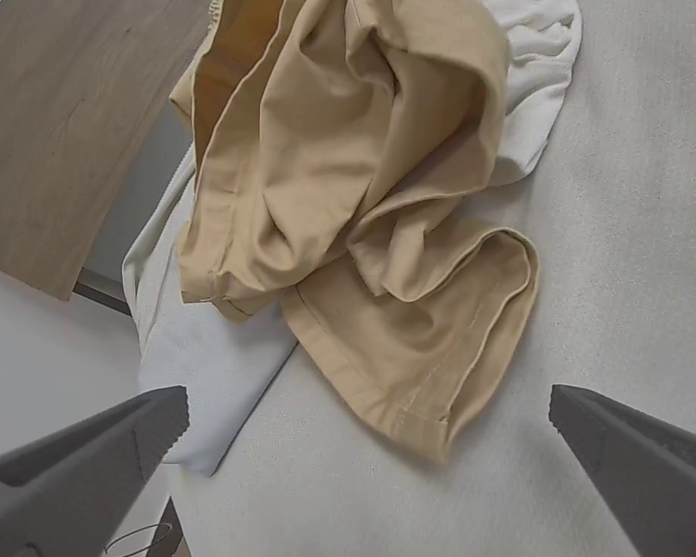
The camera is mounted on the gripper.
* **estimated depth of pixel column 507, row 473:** 4.8 inches
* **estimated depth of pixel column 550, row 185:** 5.6 inches
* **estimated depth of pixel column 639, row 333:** 4.1 inches
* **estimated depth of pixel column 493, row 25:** 4.4 inches
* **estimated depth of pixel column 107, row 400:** 33.0 inches
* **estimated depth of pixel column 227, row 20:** 6.4 inches
